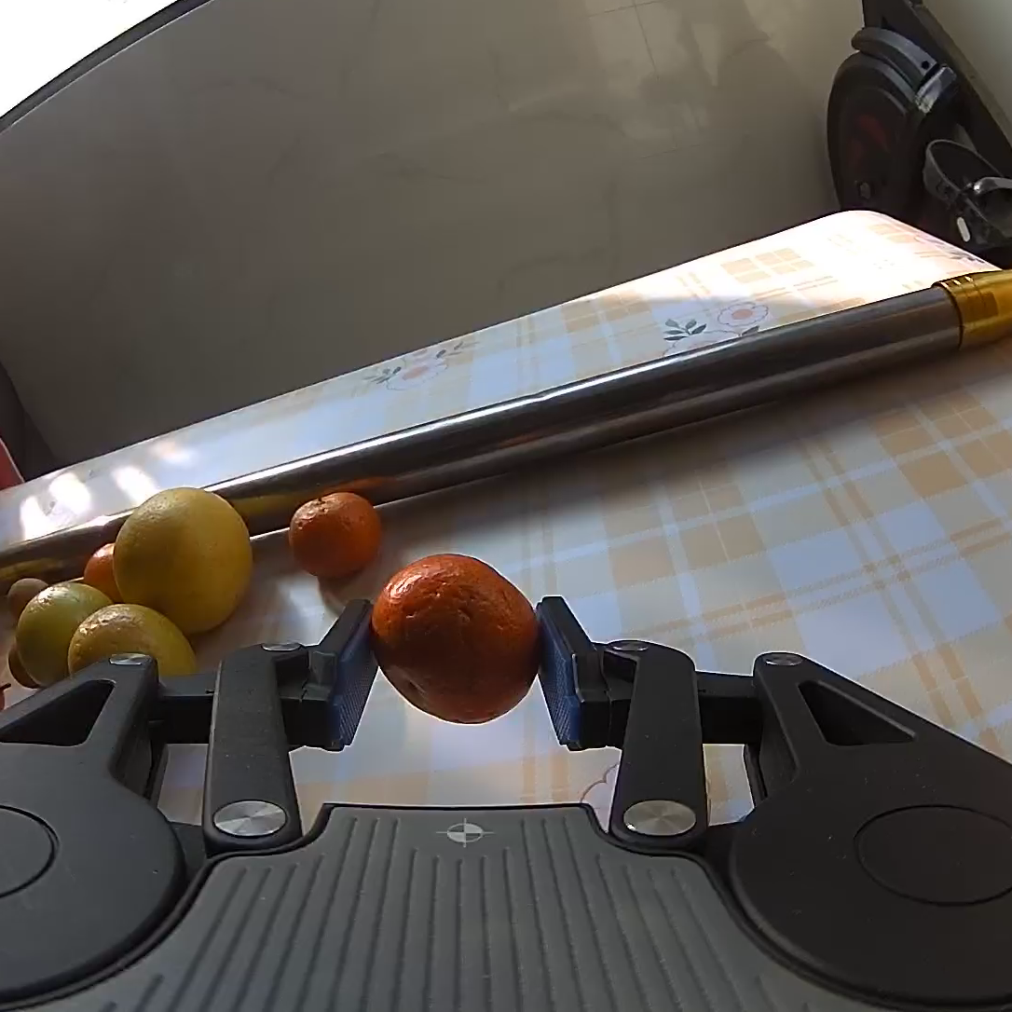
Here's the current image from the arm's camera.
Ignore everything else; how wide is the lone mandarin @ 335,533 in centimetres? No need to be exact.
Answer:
4 cm
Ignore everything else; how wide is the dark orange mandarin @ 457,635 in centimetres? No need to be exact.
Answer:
3 cm
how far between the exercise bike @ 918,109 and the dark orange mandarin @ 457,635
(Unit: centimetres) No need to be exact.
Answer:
101 cm
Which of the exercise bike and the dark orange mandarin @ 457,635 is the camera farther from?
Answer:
the exercise bike
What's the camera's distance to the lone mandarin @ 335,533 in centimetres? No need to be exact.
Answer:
26 cm
